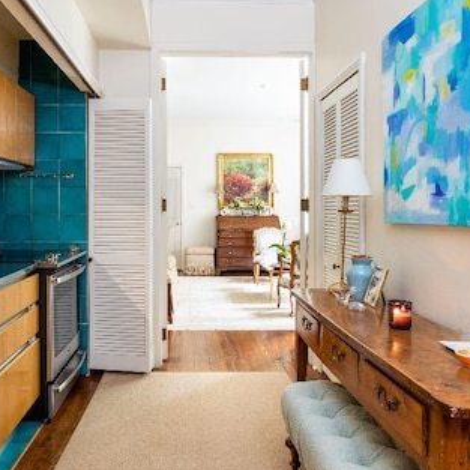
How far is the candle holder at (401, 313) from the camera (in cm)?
166.4
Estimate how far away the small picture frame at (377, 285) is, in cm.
199.8
